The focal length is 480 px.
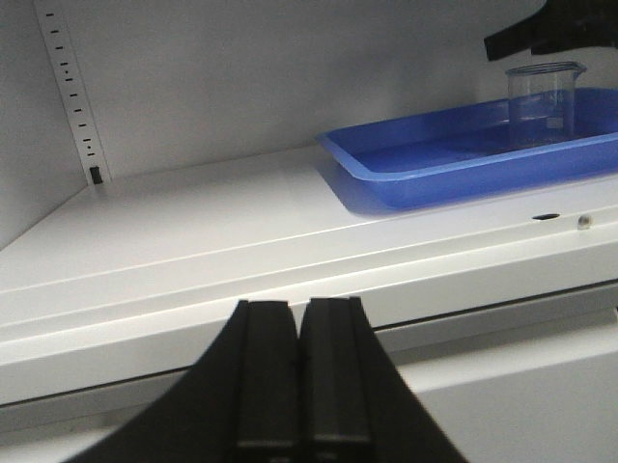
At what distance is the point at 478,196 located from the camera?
1.112ft

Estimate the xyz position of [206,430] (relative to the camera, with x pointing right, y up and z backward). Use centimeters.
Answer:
(-1.3, -3.2, -6.9)

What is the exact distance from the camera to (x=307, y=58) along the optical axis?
0.637 meters

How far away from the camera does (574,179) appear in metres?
0.343

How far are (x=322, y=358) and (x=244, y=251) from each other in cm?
23.2

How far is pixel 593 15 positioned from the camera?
0.352m

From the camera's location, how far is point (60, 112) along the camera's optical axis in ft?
1.942

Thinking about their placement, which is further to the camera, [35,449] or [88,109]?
[88,109]

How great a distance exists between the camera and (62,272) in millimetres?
333

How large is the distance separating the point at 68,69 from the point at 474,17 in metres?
0.534

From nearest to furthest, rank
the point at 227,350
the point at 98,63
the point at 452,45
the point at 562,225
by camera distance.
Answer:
the point at 227,350 < the point at 562,225 < the point at 98,63 < the point at 452,45

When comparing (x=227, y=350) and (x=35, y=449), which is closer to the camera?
(x=227, y=350)

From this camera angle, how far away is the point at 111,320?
0.262m

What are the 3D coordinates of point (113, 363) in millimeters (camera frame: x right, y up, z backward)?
(-94, -78, -245)

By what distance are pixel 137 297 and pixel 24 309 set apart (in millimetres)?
70

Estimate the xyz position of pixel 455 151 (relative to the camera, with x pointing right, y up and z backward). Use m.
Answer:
(0.159, 0.059, -0.486)

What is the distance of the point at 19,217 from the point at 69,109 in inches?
8.29

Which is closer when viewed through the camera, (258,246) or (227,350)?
(227,350)

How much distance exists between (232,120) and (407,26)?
0.869ft

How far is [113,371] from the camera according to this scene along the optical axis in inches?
9.69

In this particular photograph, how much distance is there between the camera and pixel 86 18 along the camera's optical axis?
1.927ft

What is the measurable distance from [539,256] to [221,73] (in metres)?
0.481

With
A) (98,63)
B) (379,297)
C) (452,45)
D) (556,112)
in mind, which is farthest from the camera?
(452,45)
